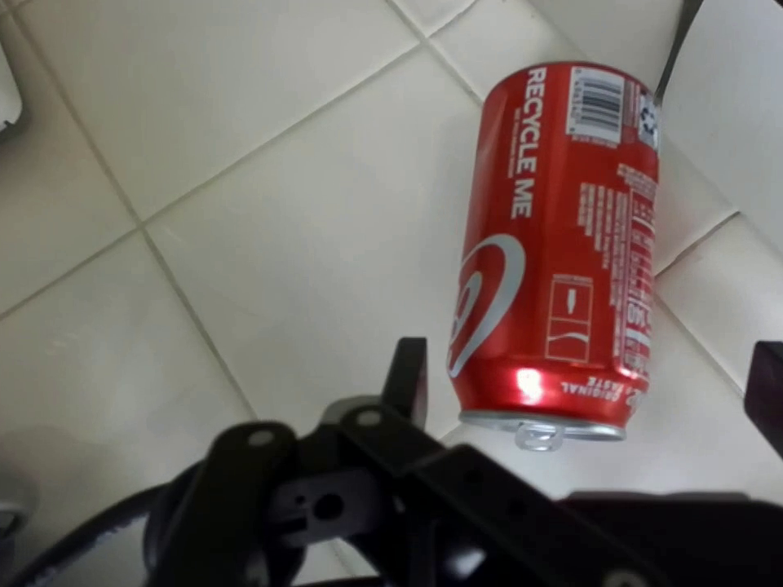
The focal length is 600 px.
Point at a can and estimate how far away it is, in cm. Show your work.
Pixel: (555, 244)
Edges: (462, 248), (652, 262)
Span in pixels = sqrt((652 - 462)^2 + (262 - 248)^2) = 191 px
Physical span: about 6.2 cm
Distance = focal length * physical span / span in pixels = 600 * 6.2 / 191 = 19.5 cm
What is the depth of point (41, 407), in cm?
24.9
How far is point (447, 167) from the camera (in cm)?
26.4
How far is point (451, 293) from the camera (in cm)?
24.7
